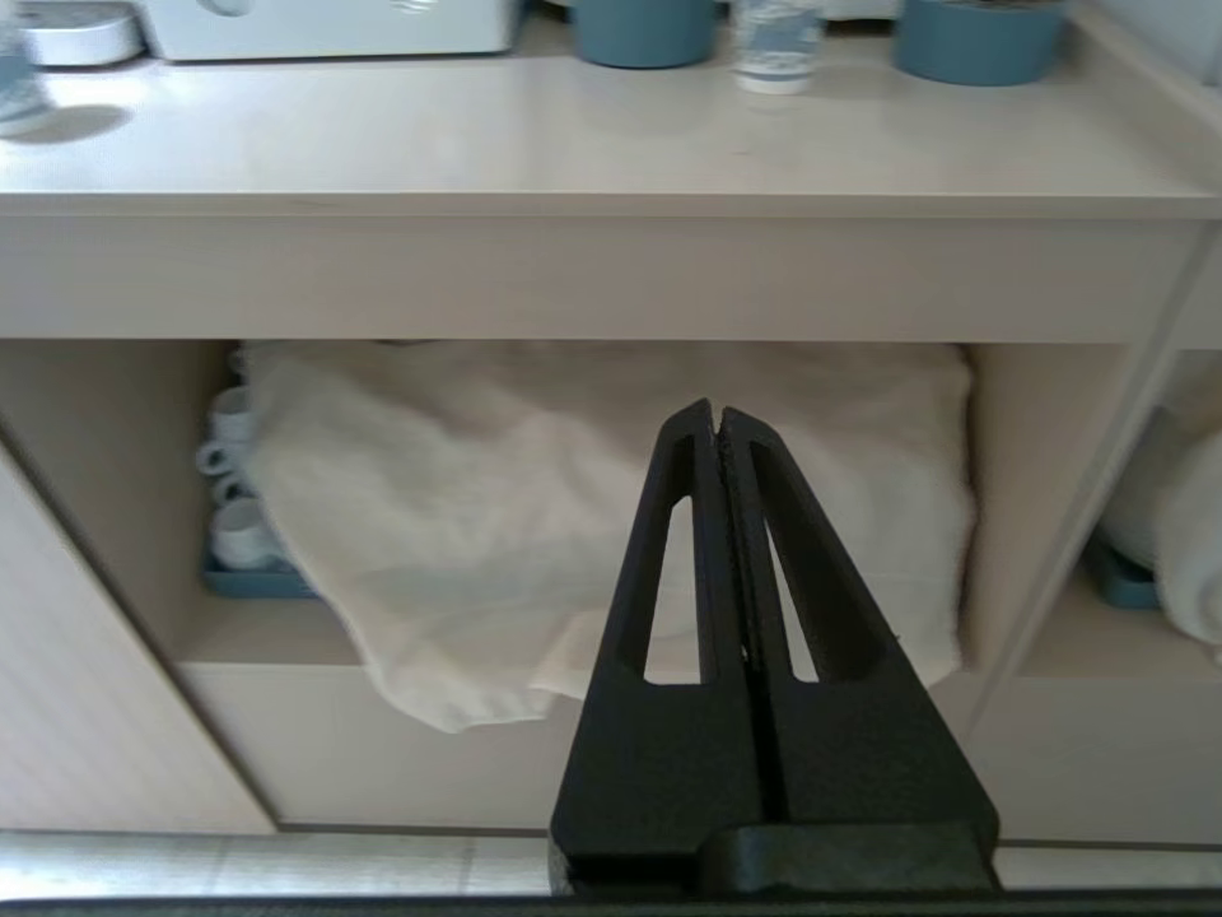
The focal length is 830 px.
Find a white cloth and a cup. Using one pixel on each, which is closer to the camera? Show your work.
White cloth: at (448, 460), depth ≈ 78.2 cm
Cup: at (765, 68), depth ≈ 57.8 cm
Comparison: 57.8 < 78.2
Closer to the camera: cup
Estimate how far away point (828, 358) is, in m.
0.804
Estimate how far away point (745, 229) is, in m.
0.483
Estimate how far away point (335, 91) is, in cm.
60.1
